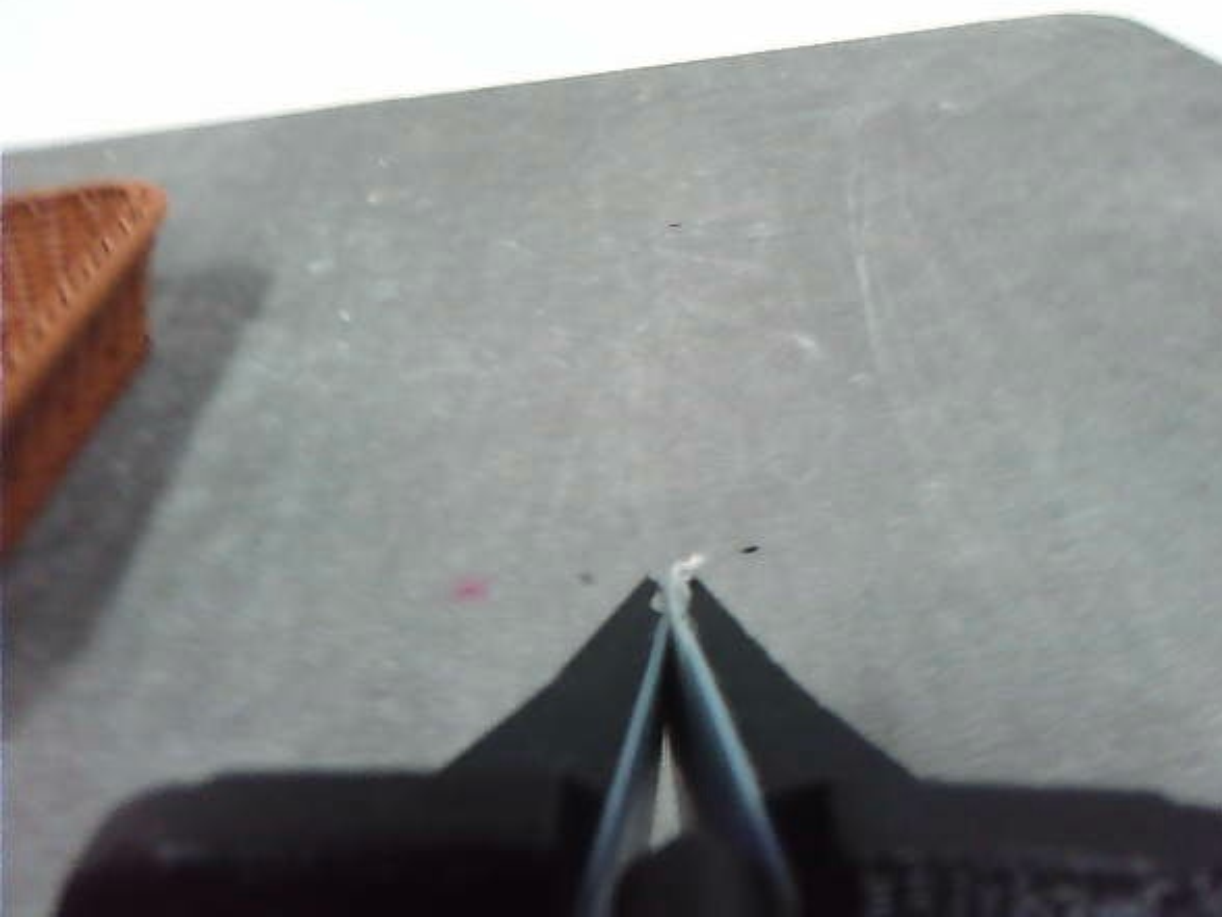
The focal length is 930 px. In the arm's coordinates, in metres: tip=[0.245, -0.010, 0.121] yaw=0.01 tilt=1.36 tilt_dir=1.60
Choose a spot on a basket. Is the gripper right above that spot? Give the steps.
Basket: pixel (63, 335)
Spot straight below the gripper: below the picture
Gap right in the picture ≈ -0.222 m
Gap up in the picture ≈ 0.195 m
Picture right, in the arm's axes = (cos(yaw), sin(yaw)) = (cos(0.01), sin(0.01)) = (1.000, 0.010)
Picture up, in the arm's axes = (-sin(yaw), cos(yaw)) = (-0.010, 1.000)
Move = gap right * picture right + gap up * picture up = -0.222 * (1.000, 0.010) + 0.195 * (-0.010, 1.000) = (-0.224, 0.193) m
Goal = tip + move = (0.245, -0.010) + (-0.224, 0.193) = (0.021, 0.183) m
Distance to move = sqrt((-0.224)^2 + 0.193^2) = 0.296 m
Lined up (within 0.02 m)? 0.296 >= 0.02, so no
